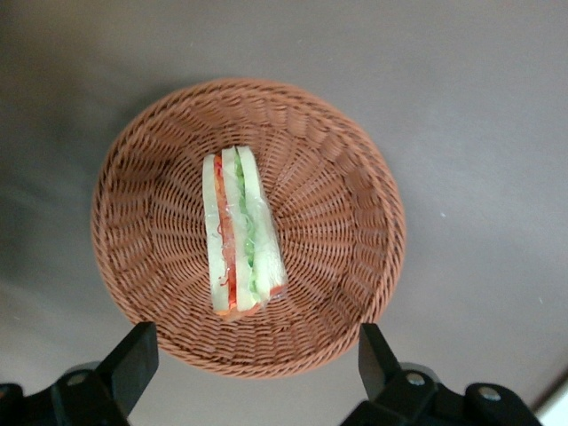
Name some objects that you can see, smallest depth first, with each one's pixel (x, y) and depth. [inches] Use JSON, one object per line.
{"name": "wrapped sandwich", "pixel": [247, 269], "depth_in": 9.9}
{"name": "brown wicker basket", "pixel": [335, 202], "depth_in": 13.6}

